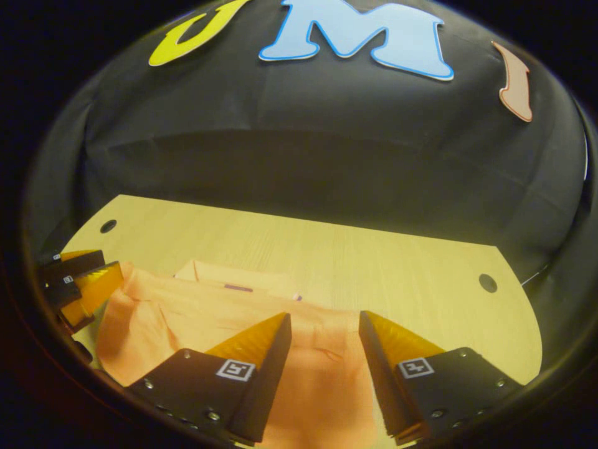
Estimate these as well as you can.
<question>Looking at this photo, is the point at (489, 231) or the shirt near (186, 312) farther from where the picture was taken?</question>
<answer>the point at (489, 231)</answer>
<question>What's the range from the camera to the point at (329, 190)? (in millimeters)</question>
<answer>~353 millimeters</answer>
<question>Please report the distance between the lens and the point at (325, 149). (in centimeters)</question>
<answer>~31.6 centimeters</answer>
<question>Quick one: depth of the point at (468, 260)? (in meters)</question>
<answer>~0.289 meters</answer>
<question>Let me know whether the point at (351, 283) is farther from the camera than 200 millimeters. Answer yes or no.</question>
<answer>yes</answer>
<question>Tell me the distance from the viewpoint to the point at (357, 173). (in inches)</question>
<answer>~12.9 inches</answer>
